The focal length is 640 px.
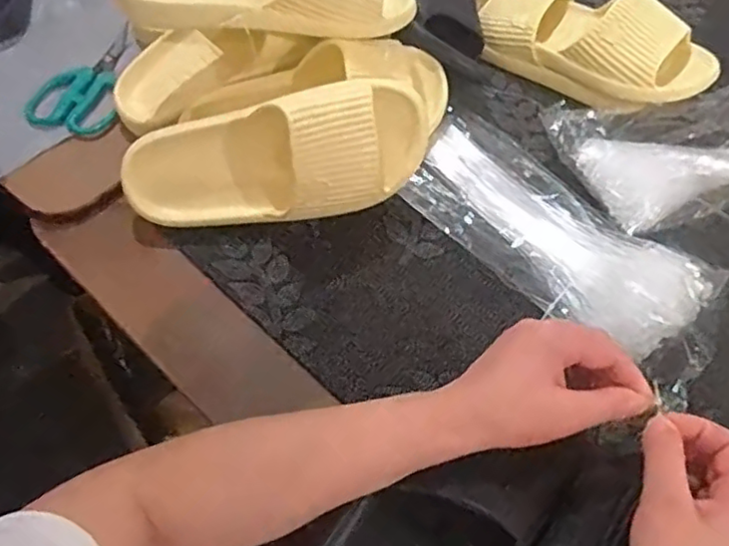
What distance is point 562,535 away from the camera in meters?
0.395

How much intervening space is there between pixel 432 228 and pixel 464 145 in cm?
10.6

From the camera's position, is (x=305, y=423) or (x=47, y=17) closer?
(x=305, y=423)

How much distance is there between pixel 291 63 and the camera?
1.951ft

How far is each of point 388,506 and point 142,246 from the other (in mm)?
295

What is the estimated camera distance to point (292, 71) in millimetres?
579

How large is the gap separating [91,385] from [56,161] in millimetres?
591

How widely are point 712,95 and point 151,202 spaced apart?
1.895 ft

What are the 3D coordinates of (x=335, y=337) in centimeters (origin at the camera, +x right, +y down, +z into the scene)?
(-2.3, 5.1, 50.4)

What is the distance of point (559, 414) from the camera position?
15.13 inches

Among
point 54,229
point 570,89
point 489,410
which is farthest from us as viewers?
point 570,89

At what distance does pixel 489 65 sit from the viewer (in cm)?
70.4

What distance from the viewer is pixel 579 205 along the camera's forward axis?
0.588m

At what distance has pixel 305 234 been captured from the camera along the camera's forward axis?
1.816ft

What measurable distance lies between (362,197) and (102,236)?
22.5 centimetres

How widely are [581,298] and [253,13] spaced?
34.8cm

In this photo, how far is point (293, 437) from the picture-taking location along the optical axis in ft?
1.278

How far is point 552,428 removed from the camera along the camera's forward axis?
0.382 meters

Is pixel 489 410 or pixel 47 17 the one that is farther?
pixel 47 17

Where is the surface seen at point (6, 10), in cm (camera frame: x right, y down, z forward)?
(-36.9, -27.1, 65.6)

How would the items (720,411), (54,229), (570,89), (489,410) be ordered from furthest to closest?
(570,89)
(54,229)
(720,411)
(489,410)

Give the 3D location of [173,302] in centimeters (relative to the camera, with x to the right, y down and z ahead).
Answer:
(-15.6, 2.4, 52.0)

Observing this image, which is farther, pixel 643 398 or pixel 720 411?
pixel 720 411
